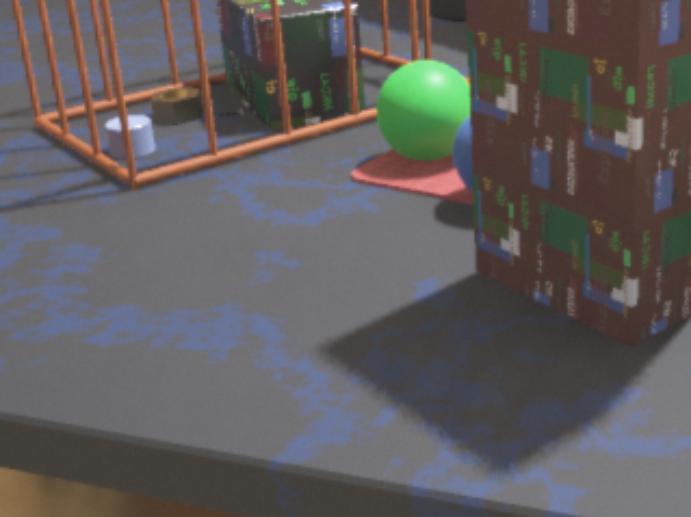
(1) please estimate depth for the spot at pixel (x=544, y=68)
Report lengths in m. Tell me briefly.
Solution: 0.409m.
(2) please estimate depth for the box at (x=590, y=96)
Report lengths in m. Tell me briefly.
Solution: 0.393m.
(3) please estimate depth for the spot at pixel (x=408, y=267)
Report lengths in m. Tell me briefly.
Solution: 0.503m.
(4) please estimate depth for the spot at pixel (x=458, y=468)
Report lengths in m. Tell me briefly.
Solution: 0.361m.
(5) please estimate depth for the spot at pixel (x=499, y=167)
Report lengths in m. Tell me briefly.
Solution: 0.453m.
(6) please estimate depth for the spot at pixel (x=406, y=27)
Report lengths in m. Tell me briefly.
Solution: 0.951m.
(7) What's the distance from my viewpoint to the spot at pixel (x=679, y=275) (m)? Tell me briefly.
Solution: About 0.423m from the camera.
